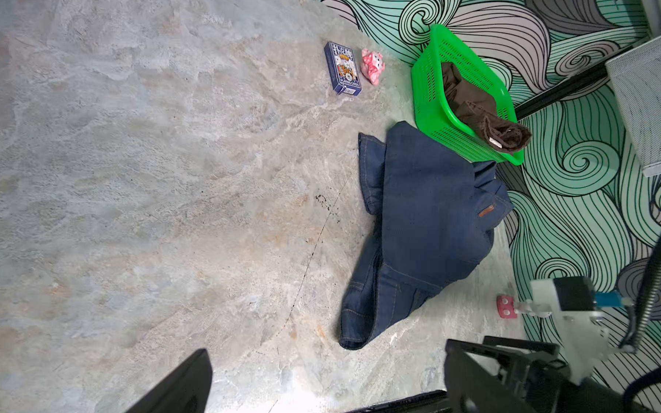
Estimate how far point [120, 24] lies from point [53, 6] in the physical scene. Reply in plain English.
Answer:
Straight line: 5.7 cm.
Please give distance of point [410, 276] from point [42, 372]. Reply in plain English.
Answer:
Around 42.3 cm, point to point.
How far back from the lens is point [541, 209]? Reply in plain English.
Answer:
About 74.8 cm.
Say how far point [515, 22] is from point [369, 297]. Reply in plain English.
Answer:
Around 70.7 cm, point to point.
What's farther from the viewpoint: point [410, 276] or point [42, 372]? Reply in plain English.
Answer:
Point [410, 276] is farther.
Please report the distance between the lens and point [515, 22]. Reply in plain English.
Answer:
Its depth is about 61.7 cm.
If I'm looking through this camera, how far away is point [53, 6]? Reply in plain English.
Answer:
That's 27.7 cm.
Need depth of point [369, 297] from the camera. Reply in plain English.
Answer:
That's 38.0 cm.
